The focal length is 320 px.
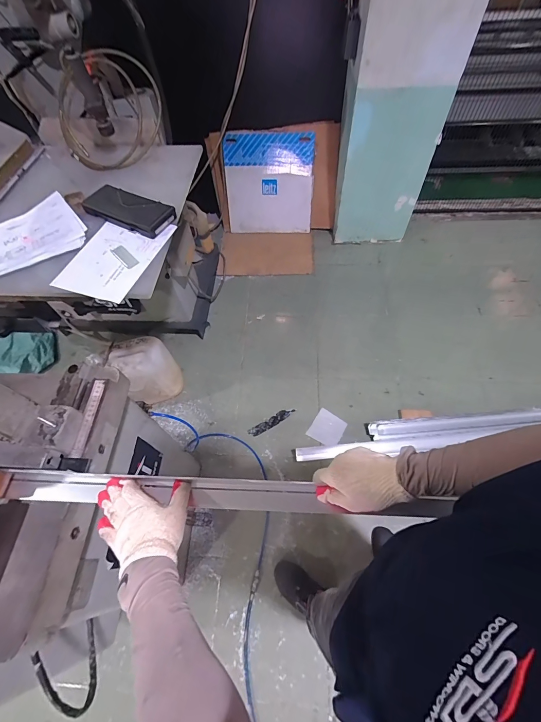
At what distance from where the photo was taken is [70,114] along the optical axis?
1144mm

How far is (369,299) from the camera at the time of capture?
1.952 meters

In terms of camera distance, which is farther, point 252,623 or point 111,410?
point 252,623

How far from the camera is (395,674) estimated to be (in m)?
0.317

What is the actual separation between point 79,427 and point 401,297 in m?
1.883

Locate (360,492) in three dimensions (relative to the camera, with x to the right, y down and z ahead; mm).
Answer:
(127, 185, 453)

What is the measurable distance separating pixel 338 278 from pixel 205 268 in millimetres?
854

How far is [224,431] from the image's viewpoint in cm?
157.4

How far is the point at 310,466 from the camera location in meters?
1.418

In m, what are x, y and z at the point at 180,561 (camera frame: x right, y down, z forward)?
(-0.370, 0.820, 1.314)

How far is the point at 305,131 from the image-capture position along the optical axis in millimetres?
1996

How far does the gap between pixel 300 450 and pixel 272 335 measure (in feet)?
2.321

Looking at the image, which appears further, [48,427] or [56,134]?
[56,134]

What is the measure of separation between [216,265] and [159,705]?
215.0 cm

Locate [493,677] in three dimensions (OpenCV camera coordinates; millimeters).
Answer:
(107, 152, 154)

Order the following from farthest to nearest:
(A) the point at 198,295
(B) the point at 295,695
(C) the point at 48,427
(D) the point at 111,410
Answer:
(A) the point at 198,295
(B) the point at 295,695
(D) the point at 111,410
(C) the point at 48,427

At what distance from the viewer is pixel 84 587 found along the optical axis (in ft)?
2.096

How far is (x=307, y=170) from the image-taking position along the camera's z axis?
6.946 ft

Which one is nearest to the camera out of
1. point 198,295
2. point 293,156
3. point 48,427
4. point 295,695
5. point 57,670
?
point 48,427

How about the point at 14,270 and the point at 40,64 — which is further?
the point at 40,64

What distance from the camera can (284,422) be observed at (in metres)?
1.568

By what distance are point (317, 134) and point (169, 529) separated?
91.15 inches

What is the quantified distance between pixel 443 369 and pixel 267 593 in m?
1.376
